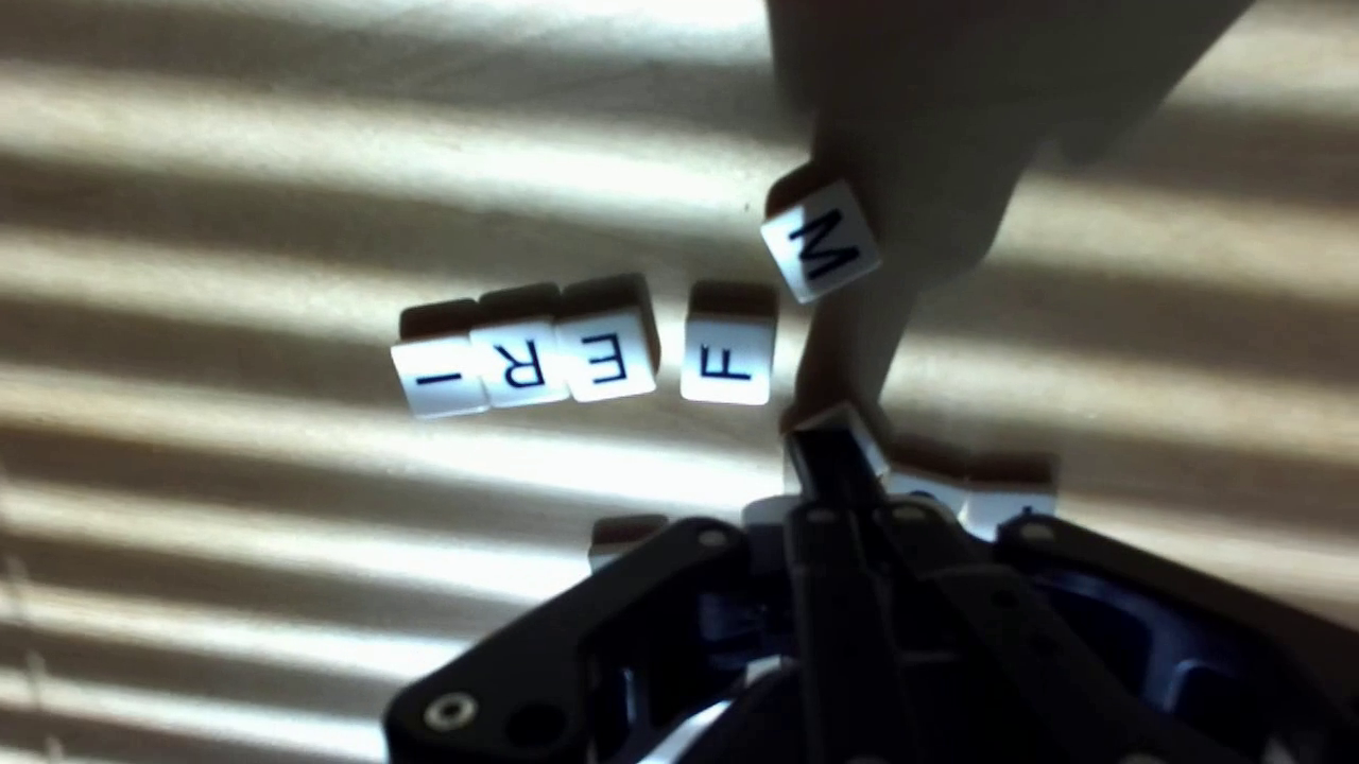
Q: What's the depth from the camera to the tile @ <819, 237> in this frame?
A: About 0.150 metres.
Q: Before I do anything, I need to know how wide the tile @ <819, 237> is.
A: About 0.018 metres.
